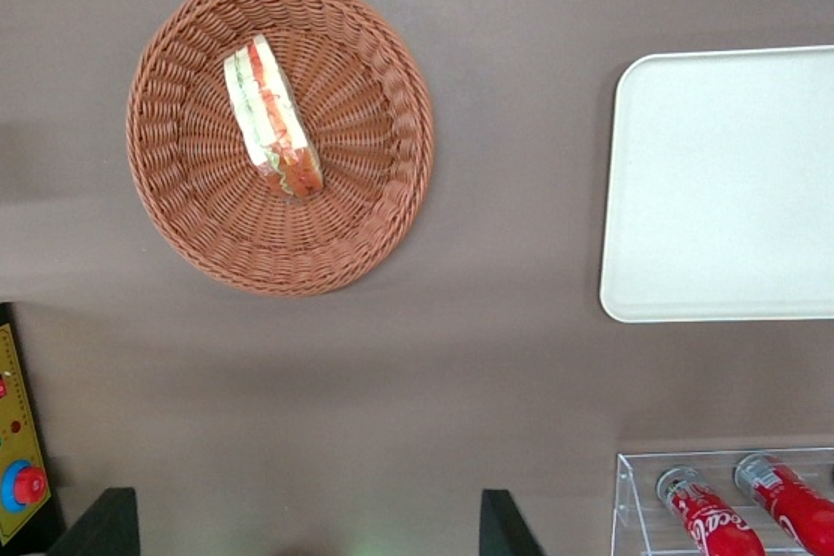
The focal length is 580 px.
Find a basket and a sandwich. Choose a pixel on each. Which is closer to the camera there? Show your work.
Basket: pixel (173, 199), depth ≈ 59.7 cm
Sandwich: pixel (271, 119), depth ≈ 50.0 cm
Compare the depths: 50.0 < 59.7
Answer: sandwich
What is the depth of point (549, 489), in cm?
69.8
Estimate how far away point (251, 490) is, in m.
0.727
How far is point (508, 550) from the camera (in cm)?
11.8
